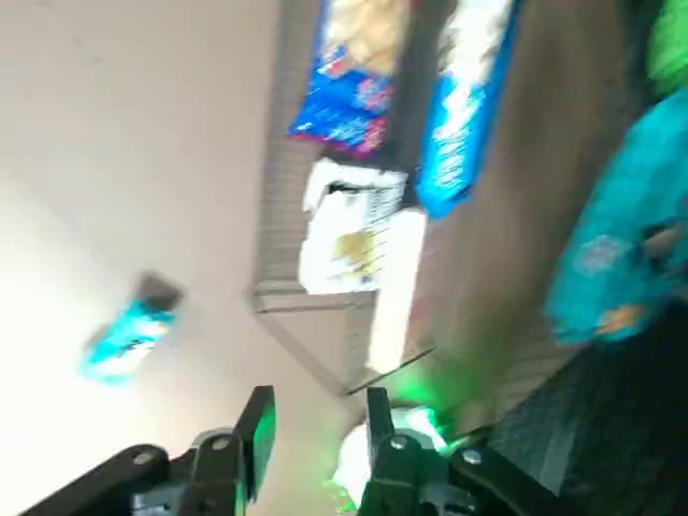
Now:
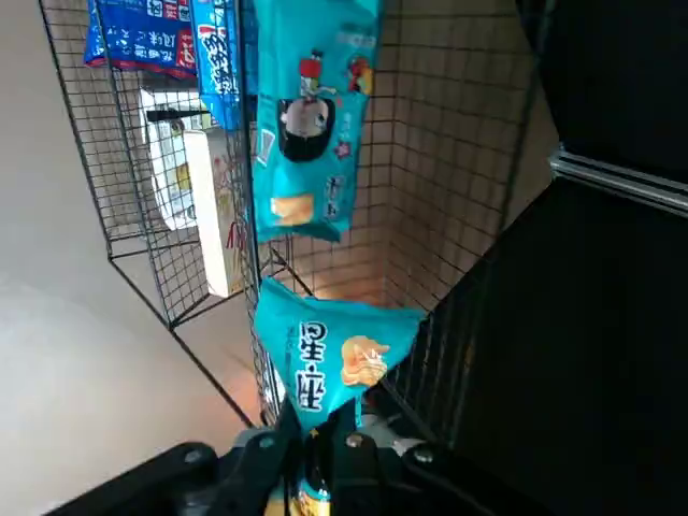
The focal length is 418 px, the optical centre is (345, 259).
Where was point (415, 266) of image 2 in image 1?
[504, 362]
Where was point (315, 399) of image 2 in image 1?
moved
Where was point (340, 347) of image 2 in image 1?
moved
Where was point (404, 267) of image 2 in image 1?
[494, 361]
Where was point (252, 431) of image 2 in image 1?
on the gripper
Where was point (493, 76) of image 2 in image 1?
hidden
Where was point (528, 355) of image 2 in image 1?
[625, 480]
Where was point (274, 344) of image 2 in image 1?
moved
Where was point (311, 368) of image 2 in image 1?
moved
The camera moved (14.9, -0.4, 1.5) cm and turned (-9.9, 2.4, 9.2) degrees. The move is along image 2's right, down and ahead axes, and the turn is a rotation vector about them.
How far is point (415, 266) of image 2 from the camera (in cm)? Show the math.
In image 1: (504, 362)
Lens distortion: small
Corrected for the turn = (504, 362) rotated by (9.9, -2.4, -9.2) degrees = (489, 263)
Parallax in x = 489 - 415 = 74 px
Pixels from centre = 489 - 345 = 144 px
Depth = (focal length * move right - pixels from centre * move ahead) / parallax = (418 * 14.9 - 144 * 1.5) / 74 = (6228.2 - 216) / 74 = 6012.2 / 74 = 81.2 cm
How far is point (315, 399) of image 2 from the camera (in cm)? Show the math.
In image 1: it moved, so can't triangulate
Depth by eye ≈ 12.8 cm
